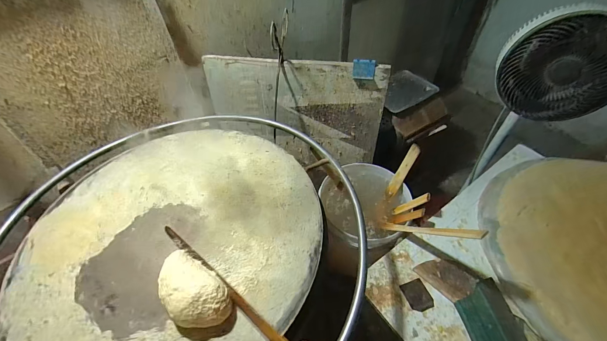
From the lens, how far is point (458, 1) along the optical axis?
5.617 feet

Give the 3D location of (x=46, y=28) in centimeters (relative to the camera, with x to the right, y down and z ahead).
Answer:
(-62.7, -34.6, 68.9)

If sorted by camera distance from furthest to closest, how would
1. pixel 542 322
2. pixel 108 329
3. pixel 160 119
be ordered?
pixel 160 119 → pixel 542 322 → pixel 108 329

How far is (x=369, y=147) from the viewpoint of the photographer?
1059 mm

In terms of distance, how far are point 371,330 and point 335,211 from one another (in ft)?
1.653

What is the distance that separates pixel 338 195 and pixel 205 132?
449mm

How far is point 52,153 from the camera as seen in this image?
0.837 meters

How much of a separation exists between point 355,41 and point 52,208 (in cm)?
124.4

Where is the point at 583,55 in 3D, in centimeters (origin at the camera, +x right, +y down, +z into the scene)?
(73.9, -30.3, 74.7)

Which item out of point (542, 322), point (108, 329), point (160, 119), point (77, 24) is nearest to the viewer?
point (108, 329)

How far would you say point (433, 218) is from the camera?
845 mm

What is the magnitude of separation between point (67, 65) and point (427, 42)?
1.878 meters

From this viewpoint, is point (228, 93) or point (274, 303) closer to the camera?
point (274, 303)

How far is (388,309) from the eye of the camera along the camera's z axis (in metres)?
0.662

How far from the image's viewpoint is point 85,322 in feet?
1.619

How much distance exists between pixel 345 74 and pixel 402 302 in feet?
2.185

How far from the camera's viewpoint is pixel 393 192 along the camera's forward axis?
91.6cm

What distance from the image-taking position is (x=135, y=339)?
474mm

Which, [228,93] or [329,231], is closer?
[329,231]

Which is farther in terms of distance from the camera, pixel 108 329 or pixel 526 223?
pixel 526 223

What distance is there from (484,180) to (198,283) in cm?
90.5

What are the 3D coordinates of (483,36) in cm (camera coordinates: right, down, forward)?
(143.3, -106.6, 224.9)

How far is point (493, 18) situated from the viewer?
2150 mm
